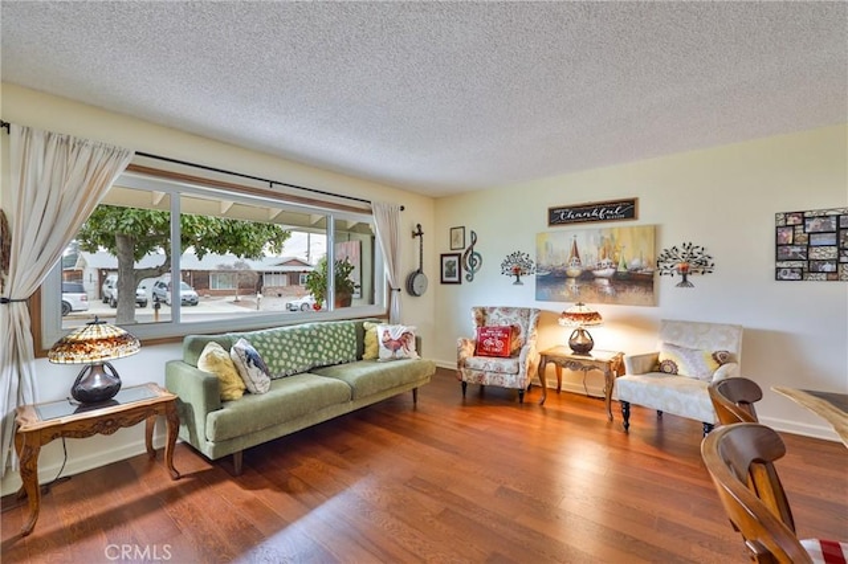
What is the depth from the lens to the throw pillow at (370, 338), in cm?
383.4
